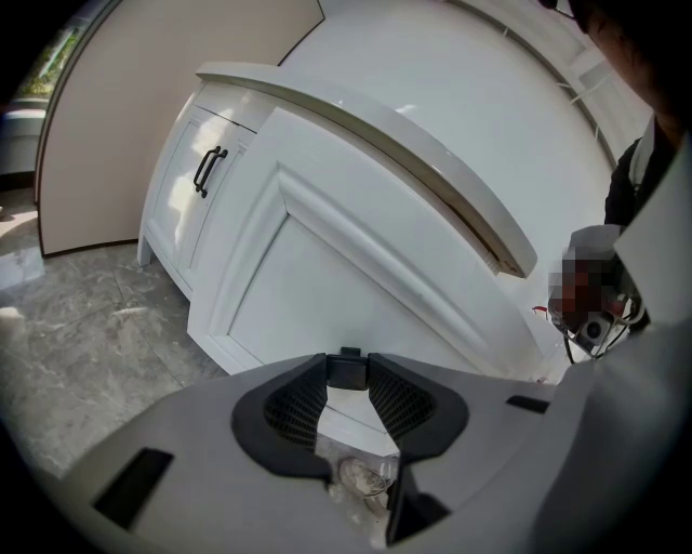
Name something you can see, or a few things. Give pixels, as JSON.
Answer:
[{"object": "closed cabinet door", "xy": [184, 195]}, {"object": "small black drawer handle", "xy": [346, 366]}]

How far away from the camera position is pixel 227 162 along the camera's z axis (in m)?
0.276

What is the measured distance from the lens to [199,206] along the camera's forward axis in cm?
30.8

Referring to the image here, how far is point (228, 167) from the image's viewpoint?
279 mm
